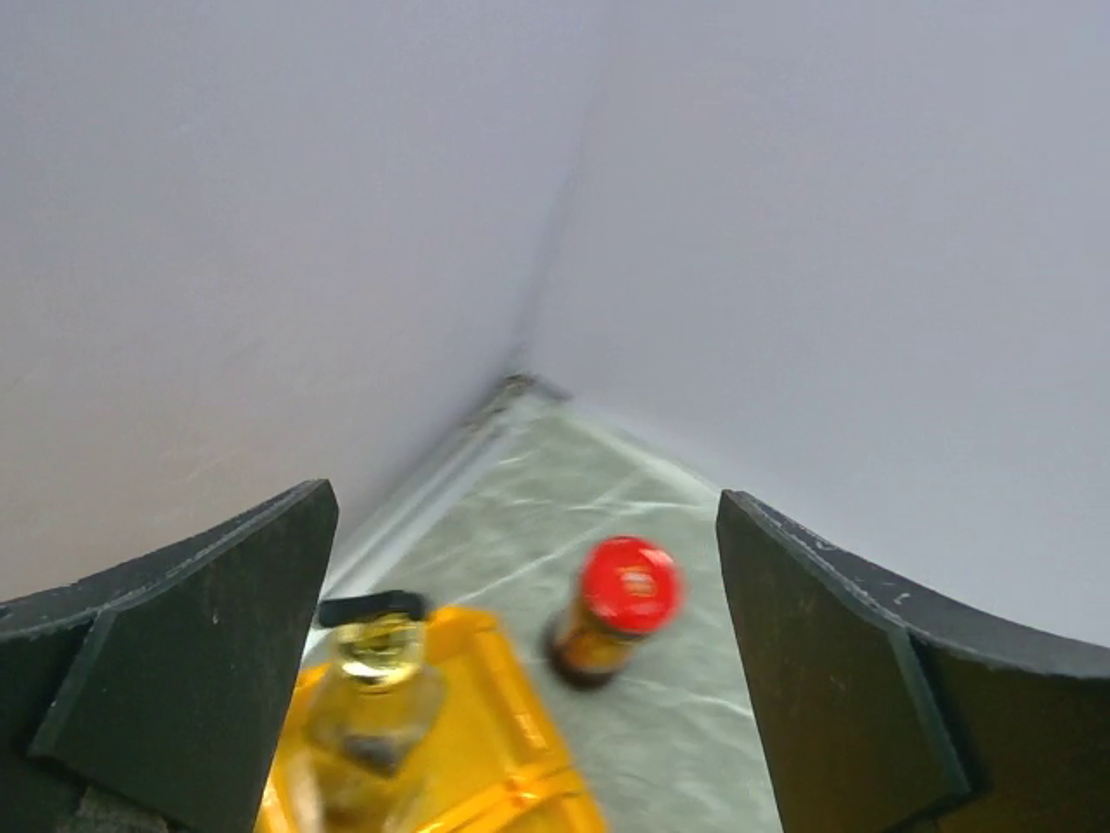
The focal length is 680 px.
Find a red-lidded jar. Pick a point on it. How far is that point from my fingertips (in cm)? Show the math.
Where the fingertips would meet: at (525, 501), depth: about 14.9 cm
Red-lidded jar: at (630, 585), depth: about 43.8 cm
Ahead = object depth - fingertip depth = 43.8 - 14.9 = 28.9 cm
Right of the fingertips: about 5.6 cm
Down from the fingertips: about 8.8 cm
Straight-line distance = sqrt(ahead^2 + right^2 + down^2) = sqrt(28.9^2 + 5.6^2 + 8.8^2) = 30.7 cm
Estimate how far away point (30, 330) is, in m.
0.228
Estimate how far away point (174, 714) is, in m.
0.087
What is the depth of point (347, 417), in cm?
46.0
